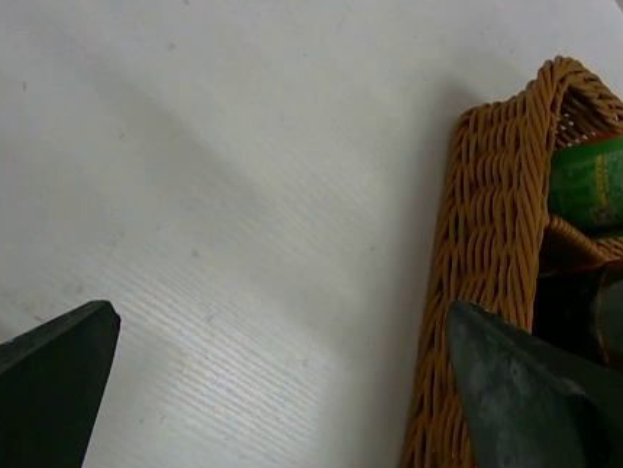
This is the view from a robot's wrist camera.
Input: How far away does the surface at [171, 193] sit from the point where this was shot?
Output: About 0.22 metres.
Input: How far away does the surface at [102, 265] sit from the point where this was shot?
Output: About 0.20 metres.
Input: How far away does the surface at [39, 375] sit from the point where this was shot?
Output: About 0.10 metres.
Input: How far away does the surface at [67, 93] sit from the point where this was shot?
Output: About 0.21 metres.
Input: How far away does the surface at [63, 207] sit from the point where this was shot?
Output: About 0.20 metres.
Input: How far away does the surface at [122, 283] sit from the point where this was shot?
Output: About 0.20 metres.
